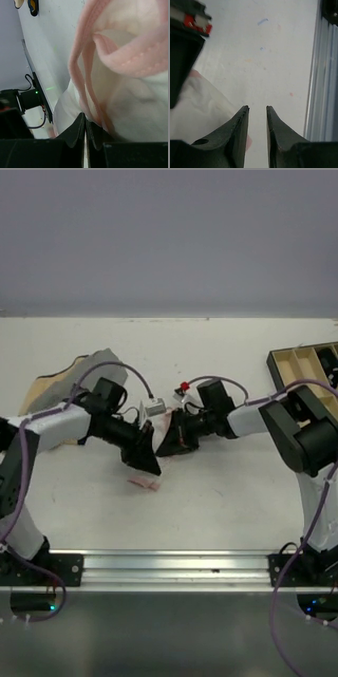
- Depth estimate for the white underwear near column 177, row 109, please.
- 17.4 cm.
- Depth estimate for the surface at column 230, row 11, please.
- 21.9 cm.
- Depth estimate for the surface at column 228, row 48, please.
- 21.3 cm.
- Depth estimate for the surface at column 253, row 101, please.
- 23.2 cm.
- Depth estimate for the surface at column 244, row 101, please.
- 22.3 cm.
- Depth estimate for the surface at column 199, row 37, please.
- 13.0 cm.
